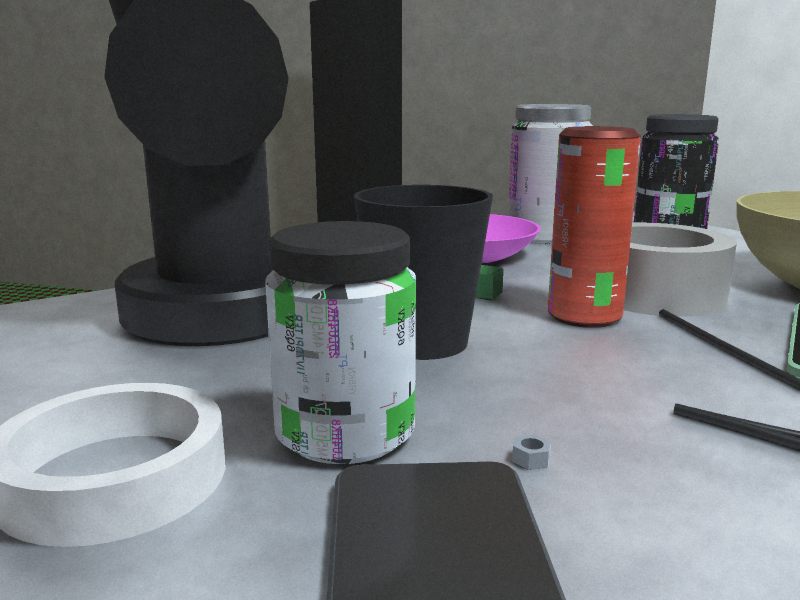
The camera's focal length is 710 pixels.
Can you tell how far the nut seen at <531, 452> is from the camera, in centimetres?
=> Approximately 31.4 centimeters
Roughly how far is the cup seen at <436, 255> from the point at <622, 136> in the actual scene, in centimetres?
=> Approximately 15.1 centimeters
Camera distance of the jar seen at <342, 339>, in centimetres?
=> Approximately 29.7 centimeters
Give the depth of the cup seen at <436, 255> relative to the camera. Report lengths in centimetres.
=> Approximately 41.0 centimeters
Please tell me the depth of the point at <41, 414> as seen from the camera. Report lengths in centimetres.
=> Approximately 31.7 centimeters
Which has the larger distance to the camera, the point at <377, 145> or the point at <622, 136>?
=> The point at <377, 145>
